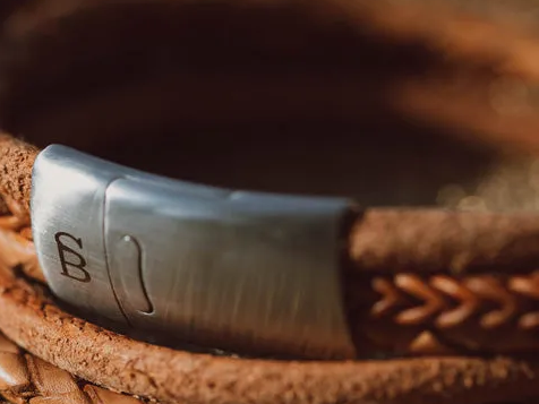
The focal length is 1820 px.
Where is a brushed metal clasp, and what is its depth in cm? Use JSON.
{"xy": [190, 257], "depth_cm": 14.0}
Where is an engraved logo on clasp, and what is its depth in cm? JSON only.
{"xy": [71, 257], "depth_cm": 14.8}
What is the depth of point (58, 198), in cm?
14.5
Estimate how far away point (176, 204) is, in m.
0.139
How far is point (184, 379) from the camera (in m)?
0.146
